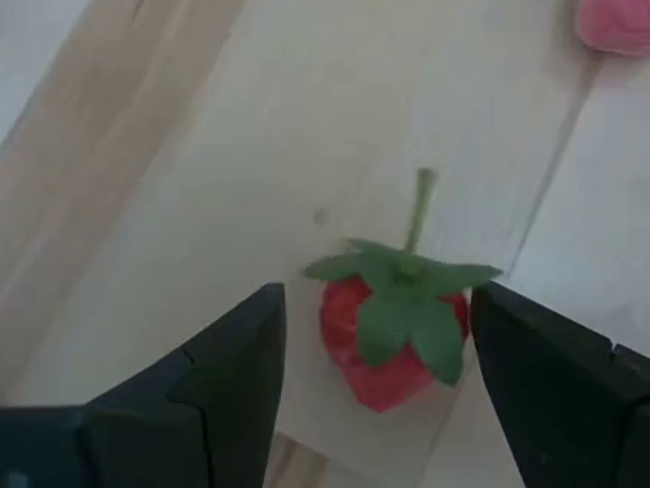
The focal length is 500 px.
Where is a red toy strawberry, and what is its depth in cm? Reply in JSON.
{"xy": [394, 309], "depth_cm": 10.2}
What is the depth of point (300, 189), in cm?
13.0
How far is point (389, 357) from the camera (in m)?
0.099
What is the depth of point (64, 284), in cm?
12.6
